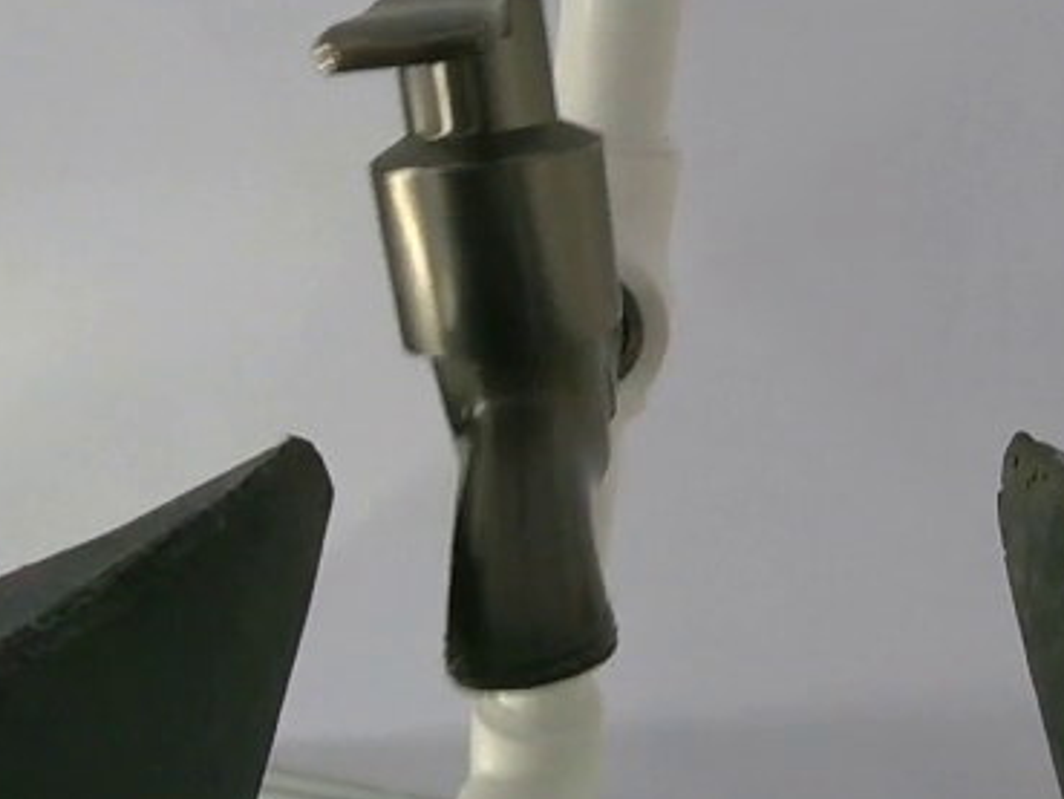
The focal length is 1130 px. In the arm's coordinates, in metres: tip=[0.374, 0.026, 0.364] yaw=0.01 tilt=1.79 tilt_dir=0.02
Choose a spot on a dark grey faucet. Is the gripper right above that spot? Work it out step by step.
Dark grey faucet: pixel (491, 191)
Going straight down, the gripper lands at: (663, 471)
Error right in the picture ≈ 0.020 m (as if seen from straight overhead; perspective puts the point's pixel left of the landing spot)
Error up in the picture ≈ -0.026 m (as if seen from straight overhead; perspective puts the point's pixel above the landing spot)
Picture right, in the arm's axes = (cos(yaw), sin(yaw)) = (cos(0.01), sin(0.01)) = (1.000, 0.010)
Picture up, in the arm's axes = (-sin(yaw), cos(yaw)) = (-0.010, 1.000)
Move = error right × picture right + error up × picture up = 0.020 × (1.000, 0.010) + (-0.026) × (-0.010, 1.000) = (0.020, -0.026) m
Goal = tip + move = (0.374, 0.026) + (0.020, -0.026) = (0.394, 0.000) m
Length of the move = √(0.020² + (-0.026)²) = 0.033 m
Lined up (within 0.02 m)? 0.033 ≥ 0.02, so no
